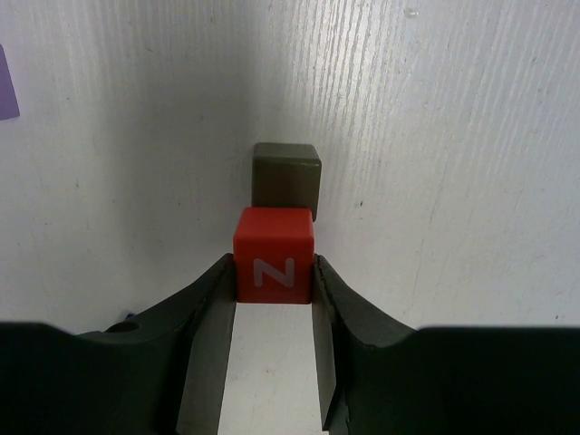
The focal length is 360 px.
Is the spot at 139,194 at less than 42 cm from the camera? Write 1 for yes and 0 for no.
1

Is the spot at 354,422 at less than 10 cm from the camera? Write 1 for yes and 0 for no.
1

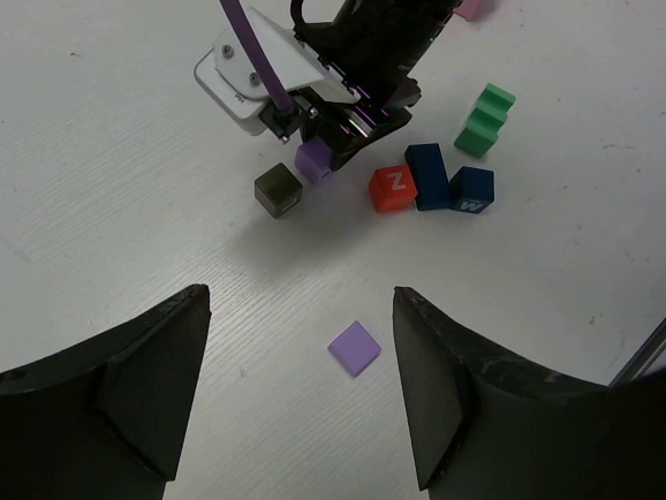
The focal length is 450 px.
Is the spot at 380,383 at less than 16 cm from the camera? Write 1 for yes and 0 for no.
0

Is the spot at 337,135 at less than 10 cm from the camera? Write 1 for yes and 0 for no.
0

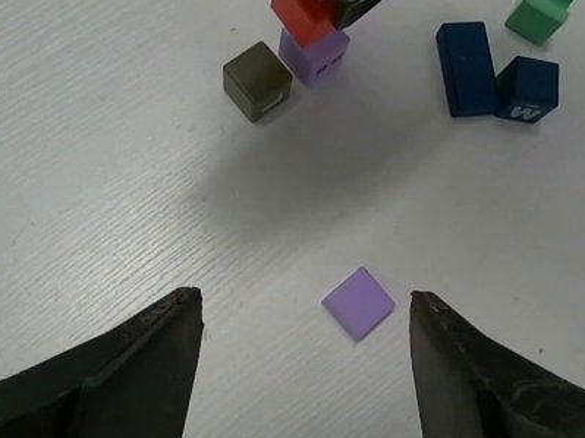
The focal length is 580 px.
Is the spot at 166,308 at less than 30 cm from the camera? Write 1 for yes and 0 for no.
1

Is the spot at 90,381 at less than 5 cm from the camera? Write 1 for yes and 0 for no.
0

